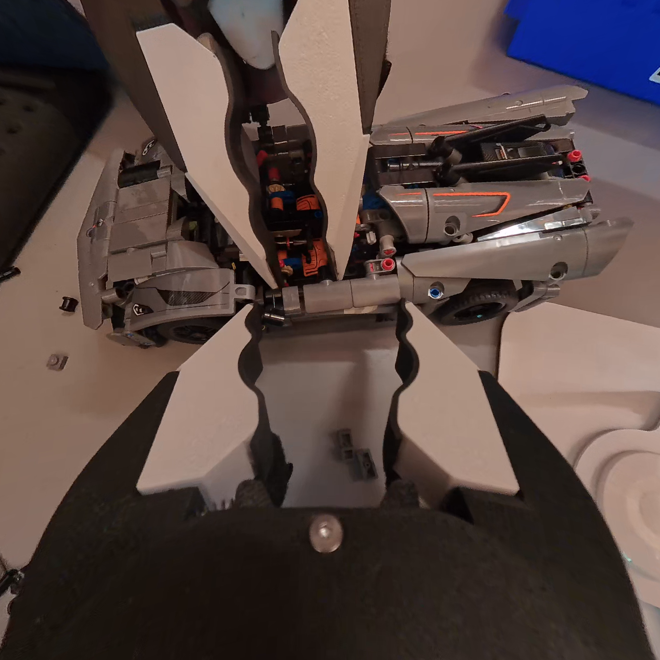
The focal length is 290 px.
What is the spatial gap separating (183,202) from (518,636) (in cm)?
19.7

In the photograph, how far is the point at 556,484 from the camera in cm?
6.1

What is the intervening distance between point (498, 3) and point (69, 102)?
0.401 meters

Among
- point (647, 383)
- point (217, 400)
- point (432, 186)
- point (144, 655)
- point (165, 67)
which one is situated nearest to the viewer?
point (144, 655)

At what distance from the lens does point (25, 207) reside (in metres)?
0.196

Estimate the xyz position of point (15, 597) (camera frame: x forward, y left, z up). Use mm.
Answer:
(143, 155, -131)

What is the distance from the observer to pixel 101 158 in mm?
223

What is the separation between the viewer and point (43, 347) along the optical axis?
180 mm

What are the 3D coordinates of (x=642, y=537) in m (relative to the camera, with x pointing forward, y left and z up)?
(0.152, -0.162, -0.107)

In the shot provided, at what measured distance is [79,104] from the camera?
220mm

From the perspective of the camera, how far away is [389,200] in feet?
0.458

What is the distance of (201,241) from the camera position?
6.07 inches

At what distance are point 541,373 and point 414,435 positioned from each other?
160 mm

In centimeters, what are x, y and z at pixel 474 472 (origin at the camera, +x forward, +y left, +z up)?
(6.3, -3.1, -3.1)

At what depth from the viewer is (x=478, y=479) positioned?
6.2cm

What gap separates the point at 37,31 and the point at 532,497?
34.7 centimetres

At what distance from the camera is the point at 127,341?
0.166 meters

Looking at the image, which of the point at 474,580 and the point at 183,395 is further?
the point at 183,395

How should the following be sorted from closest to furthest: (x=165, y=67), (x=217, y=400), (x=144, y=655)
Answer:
(x=144, y=655) < (x=217, y=400) < (x=165, y=67)

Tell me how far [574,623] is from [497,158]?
17.1 centimetres

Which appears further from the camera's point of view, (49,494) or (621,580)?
(49,494)

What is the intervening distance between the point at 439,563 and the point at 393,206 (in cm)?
13.4

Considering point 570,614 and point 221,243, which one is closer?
point 570,614
